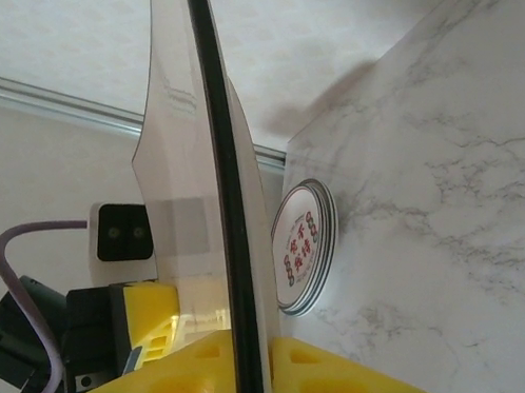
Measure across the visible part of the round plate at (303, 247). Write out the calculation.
True size ~ 18.6 cm
Edge pixels: (304, 180), (304, 312)
Apparent size = 312 - 180 = 132 px
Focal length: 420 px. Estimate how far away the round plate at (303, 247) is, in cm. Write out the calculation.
Depth = focal length * true size / apparent size = 420 * 18.6 / 132 = 59.2 cm
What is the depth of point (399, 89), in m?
0.497
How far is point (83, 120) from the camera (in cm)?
77.0
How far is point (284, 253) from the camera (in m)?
0.644
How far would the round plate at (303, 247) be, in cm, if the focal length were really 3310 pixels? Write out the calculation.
Depth = focal length * true size / apparent size = 3310 * 18.6 / 132 = 466.4 cm
